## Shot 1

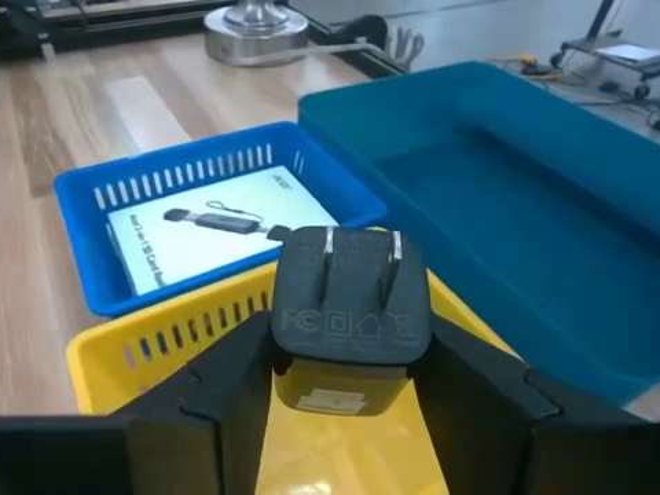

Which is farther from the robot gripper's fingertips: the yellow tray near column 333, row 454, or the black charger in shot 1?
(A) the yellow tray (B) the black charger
A

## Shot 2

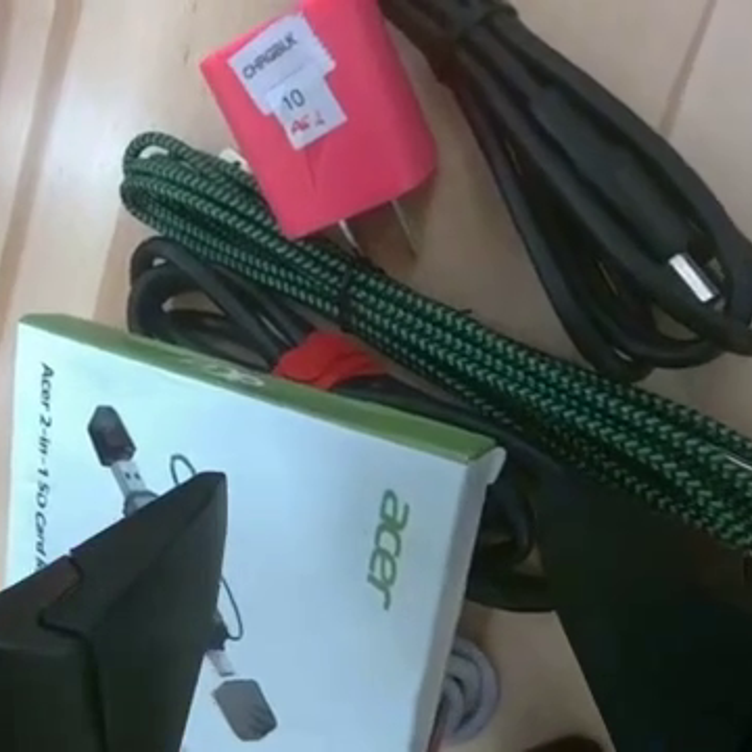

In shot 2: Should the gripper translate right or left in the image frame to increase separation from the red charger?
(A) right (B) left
A

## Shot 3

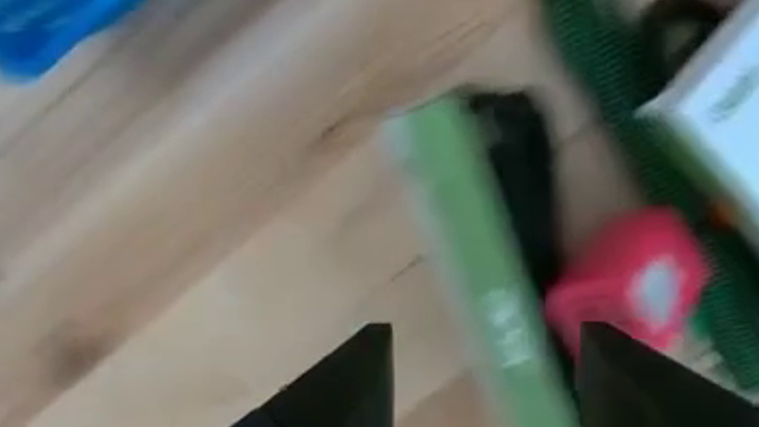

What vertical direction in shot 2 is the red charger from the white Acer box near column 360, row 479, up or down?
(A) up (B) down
A

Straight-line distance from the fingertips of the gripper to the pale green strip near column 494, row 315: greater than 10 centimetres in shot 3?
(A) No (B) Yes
A

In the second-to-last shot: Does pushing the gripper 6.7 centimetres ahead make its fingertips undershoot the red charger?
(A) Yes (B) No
B

